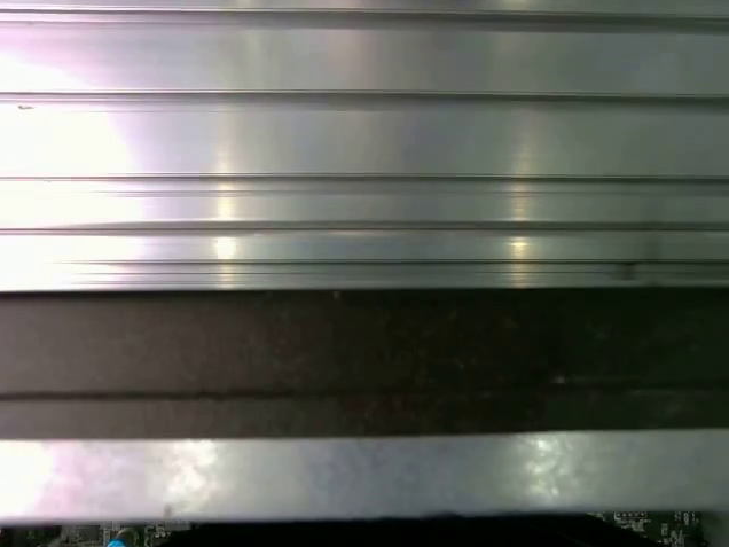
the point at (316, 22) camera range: 20cm
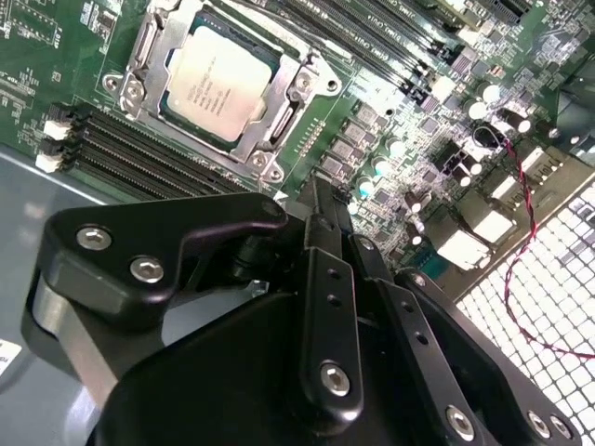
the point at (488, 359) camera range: 9cm
